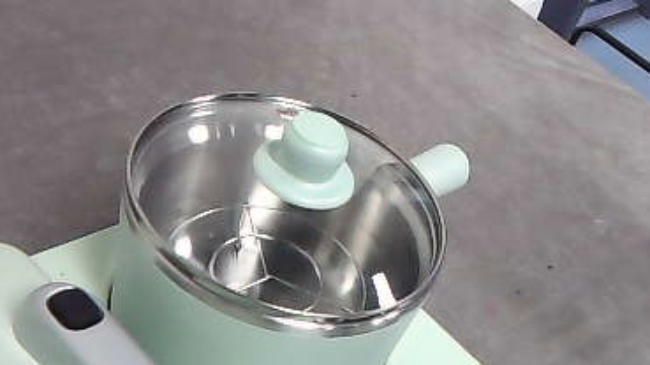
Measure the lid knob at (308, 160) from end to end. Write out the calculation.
True size ≈ 4.2 cm
Opposite edges: (284, 133), (344, 202)
Apparent size = √((344 - 284)² + (202 - 133)²) = 91 px
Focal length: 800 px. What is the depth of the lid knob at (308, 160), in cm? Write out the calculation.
Distance = focal length · true size / apparent size = 800 · 4.2 / 91 = 36.9 cm
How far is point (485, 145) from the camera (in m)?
0.77
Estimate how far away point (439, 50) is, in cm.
87.6
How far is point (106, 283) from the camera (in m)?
0.43
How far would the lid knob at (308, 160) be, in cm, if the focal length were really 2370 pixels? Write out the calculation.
Distance = focal length · true size / apparent size = 2370 · 4.2 / 91 = 109.4 cm
